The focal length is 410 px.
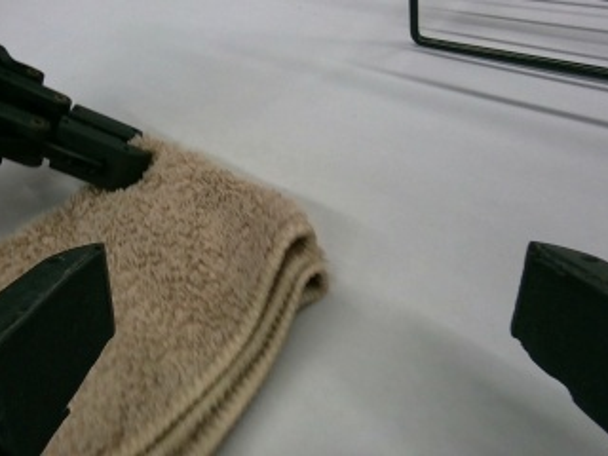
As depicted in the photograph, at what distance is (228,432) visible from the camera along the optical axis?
0.13 metres

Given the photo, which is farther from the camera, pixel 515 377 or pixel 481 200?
pixel 481 200

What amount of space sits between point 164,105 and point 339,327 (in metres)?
0.17

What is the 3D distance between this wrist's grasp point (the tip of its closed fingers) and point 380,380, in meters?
0.05

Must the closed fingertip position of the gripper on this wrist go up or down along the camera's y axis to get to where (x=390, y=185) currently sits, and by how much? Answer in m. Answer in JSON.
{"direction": "up", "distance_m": 0.026}

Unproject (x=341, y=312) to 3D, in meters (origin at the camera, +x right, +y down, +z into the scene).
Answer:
(0.013, 0.029, 0.144)

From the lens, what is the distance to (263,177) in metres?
0.19

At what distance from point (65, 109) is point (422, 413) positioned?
0.624 ft

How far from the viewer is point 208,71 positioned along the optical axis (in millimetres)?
248

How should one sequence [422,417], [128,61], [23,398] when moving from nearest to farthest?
[23,398]
[422,417]
[128,61]

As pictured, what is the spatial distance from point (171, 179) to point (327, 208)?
69 millimetres

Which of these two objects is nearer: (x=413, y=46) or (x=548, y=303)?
(x=548, y=303)

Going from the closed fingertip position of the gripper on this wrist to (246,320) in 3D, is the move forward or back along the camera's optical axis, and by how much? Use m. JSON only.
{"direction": "forward", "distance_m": 0.022}

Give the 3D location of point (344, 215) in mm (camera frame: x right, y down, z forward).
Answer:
(16, -5, 167)

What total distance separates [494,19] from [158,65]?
0.651 ft

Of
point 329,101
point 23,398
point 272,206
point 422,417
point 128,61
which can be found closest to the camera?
point 23,398

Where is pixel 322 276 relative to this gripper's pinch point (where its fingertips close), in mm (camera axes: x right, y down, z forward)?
(6, 9, 36)

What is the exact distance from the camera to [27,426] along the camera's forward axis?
59 millimetres

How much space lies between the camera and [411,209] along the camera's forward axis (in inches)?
6.41

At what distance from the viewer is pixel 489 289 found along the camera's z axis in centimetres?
13.9

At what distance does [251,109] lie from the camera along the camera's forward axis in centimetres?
21.8

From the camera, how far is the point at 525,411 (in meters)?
0.12

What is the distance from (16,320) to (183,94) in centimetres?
20.5

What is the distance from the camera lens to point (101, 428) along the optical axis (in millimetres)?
123

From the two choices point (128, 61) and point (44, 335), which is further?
point (128, 61)

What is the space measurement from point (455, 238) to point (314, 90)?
0.11 metres

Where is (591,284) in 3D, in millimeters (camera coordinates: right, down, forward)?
(50, 10, 75)
